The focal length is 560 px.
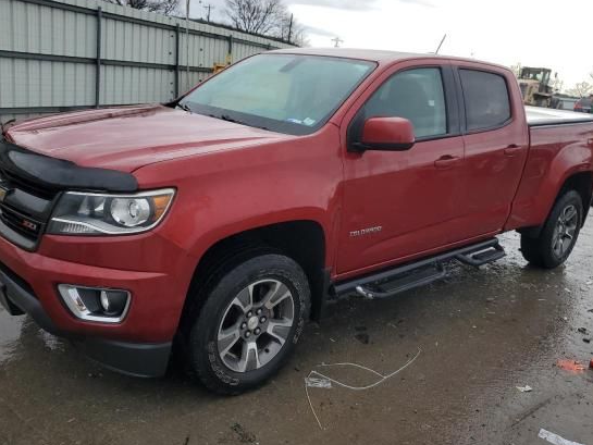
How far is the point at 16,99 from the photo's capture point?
10.5 metres

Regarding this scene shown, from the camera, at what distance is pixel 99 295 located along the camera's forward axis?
243 cm

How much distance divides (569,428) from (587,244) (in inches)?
164

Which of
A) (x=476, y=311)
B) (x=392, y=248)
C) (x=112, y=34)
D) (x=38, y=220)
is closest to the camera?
(x=38, y=220)

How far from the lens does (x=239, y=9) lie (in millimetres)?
70912

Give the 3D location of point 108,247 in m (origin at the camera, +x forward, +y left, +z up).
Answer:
(2.34, 0.79, -0.11)

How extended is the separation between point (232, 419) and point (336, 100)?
1.85m

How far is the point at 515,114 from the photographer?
14.8ft

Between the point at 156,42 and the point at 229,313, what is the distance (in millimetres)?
12510

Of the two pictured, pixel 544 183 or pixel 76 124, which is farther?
pixel 544 183

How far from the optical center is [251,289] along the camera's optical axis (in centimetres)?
285

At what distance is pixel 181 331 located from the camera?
2743 millimetres

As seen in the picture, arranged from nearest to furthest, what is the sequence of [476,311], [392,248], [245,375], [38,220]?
[38,220]
[245,375]
[392,248]
[476,311]

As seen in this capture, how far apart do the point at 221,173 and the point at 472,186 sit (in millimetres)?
2177

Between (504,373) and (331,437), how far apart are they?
1382 millimetres

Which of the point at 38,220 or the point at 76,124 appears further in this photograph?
the point at 76,124

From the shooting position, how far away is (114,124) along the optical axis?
122 inches

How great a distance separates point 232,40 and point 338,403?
52.3 feet

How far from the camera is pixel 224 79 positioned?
4112mm

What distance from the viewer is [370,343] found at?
3.76 metres

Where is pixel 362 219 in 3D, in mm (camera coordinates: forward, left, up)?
(3279, -386, 20)

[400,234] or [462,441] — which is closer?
[462,441]

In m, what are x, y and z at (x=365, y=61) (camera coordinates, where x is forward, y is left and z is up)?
(3.58, -0.44, 1.03)
